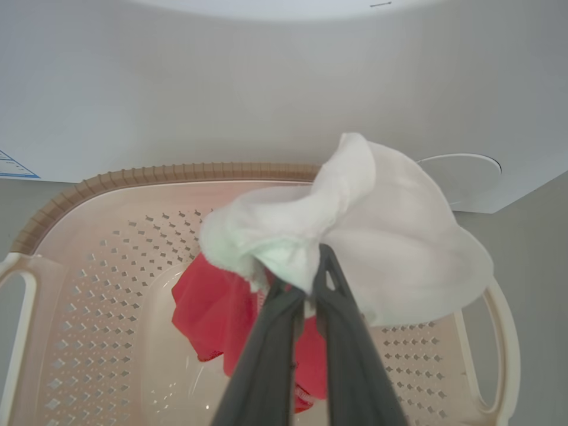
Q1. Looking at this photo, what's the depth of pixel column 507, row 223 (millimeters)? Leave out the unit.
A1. 393

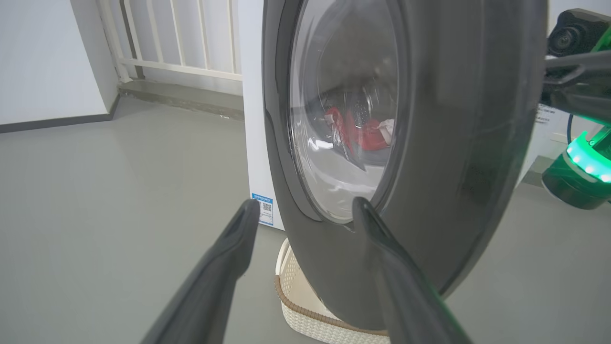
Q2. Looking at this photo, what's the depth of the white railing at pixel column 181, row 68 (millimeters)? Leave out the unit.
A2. 1393

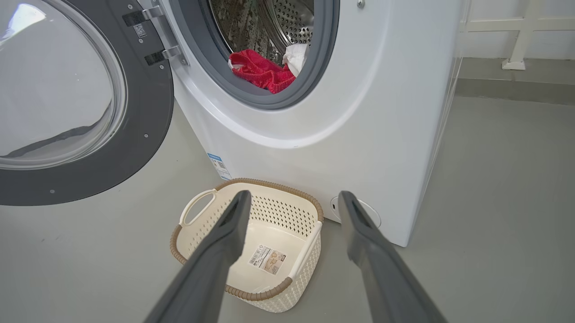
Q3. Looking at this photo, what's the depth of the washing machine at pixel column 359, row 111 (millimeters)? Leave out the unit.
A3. 307

